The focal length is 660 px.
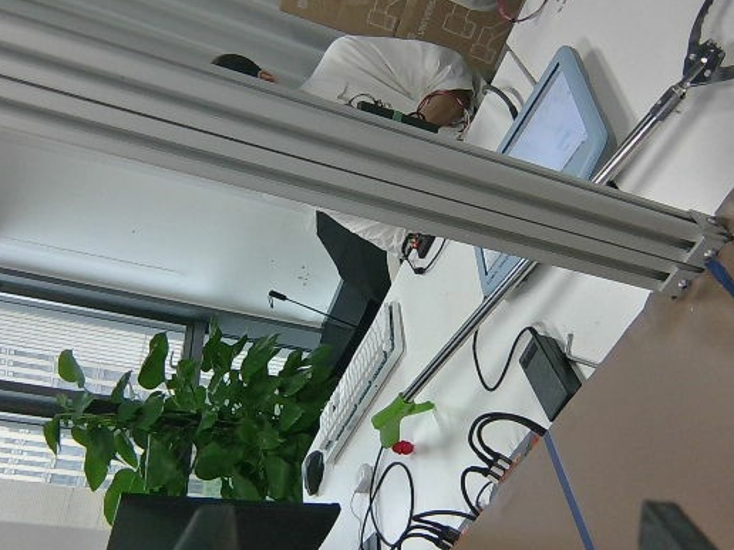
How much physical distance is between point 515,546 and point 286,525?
1.433 feet

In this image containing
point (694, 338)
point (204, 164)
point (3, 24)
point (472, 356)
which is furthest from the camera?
point (472, 356)

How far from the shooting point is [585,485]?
583mm

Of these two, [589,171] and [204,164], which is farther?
[589,171]

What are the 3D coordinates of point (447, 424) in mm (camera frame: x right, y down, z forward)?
(125, 232, 1024)

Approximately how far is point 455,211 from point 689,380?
23.0 cm

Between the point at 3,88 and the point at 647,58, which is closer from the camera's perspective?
the point at 3,88

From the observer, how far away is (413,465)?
1.11m

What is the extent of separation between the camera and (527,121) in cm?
92.1

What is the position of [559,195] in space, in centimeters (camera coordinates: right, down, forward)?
(13.0, -5.4, 44.4)

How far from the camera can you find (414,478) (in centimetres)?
109.4

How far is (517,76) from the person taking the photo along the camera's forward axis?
1.05m

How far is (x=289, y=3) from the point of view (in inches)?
105.63

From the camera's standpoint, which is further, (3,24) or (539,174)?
(539,174)

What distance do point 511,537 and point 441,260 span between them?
1.882ft

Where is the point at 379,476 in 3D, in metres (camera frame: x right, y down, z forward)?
(0.023, 0.380, 1.241)

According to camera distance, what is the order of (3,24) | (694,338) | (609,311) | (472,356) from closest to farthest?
(3,24) < (694,338) < (609,311) < (472,356)

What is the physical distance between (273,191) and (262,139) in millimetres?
35

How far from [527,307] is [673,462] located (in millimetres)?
394

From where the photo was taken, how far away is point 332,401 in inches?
60.87

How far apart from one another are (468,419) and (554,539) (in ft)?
1.18

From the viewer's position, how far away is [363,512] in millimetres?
1271

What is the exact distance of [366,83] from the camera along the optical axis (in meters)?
1.47
